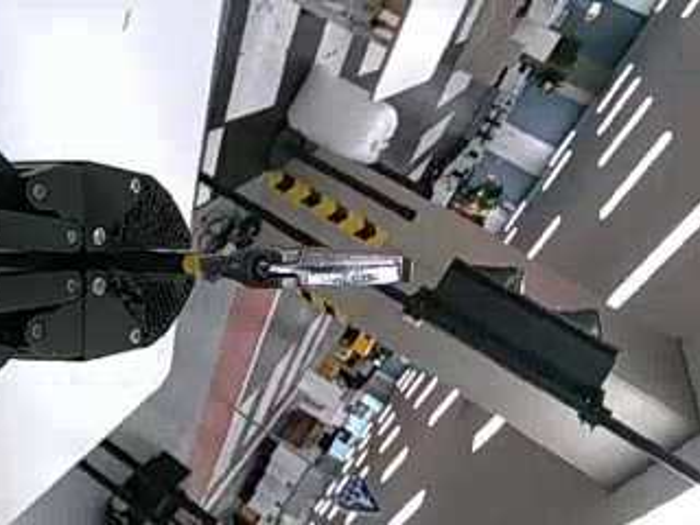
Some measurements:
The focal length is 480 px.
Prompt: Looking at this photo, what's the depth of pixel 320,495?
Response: Its depth is about 9541 mm.

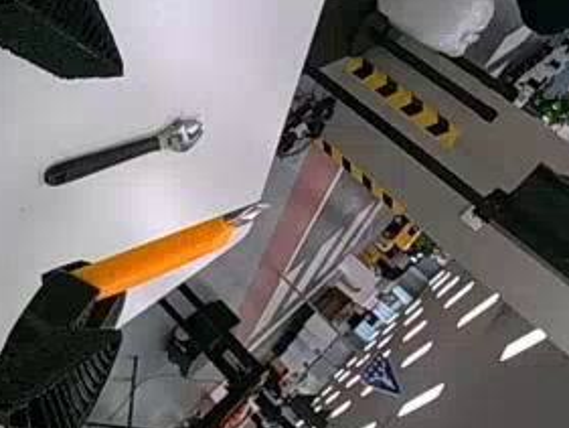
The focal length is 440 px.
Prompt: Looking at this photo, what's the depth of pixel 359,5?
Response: Its depth is about 2263 mm.

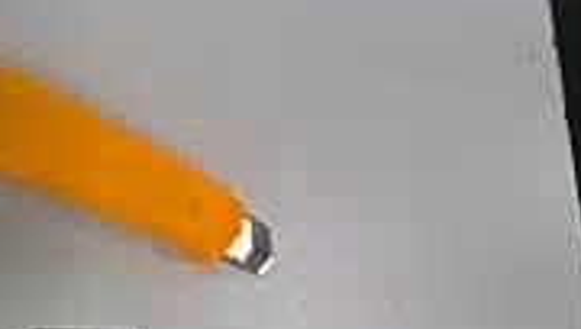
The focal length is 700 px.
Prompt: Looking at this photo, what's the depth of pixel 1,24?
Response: Its depth is about 237 mm.

